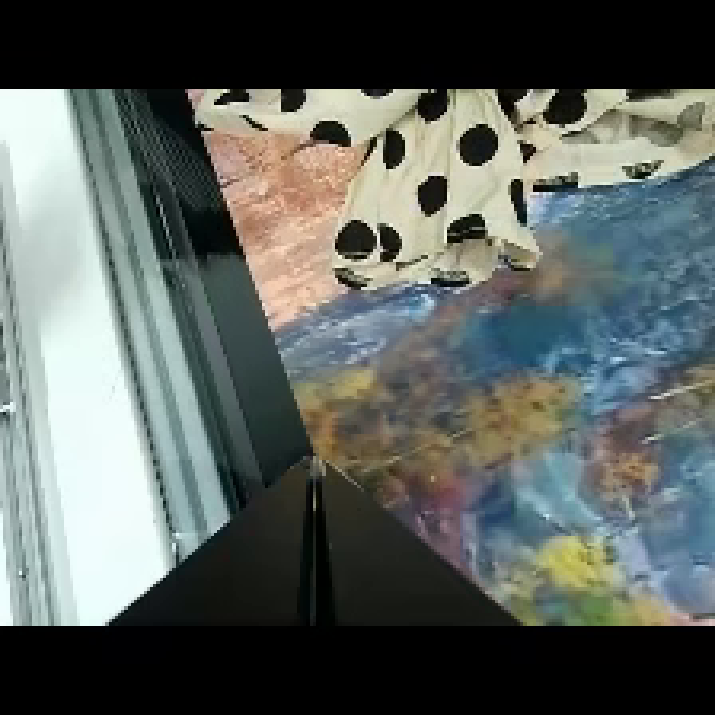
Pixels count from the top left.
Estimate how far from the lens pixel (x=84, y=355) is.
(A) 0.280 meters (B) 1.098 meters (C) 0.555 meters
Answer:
(C) 0.555 meters
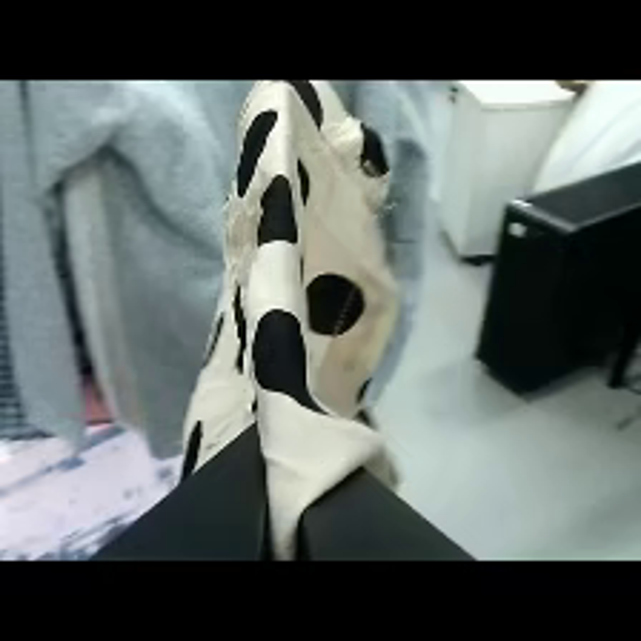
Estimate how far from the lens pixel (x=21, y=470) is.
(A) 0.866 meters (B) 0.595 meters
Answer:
(A) 0.866 meters
